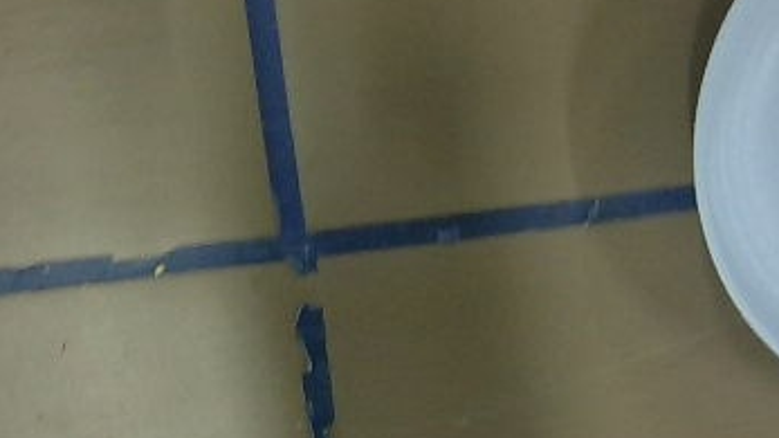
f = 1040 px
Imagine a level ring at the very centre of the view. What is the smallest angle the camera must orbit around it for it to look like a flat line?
~78 deg

